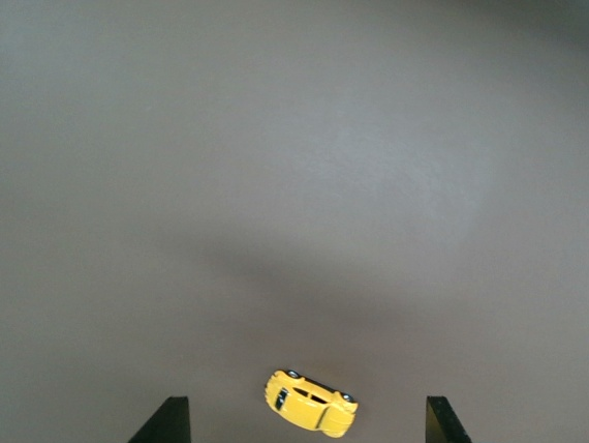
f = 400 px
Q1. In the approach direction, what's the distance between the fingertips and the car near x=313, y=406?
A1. 260mm.

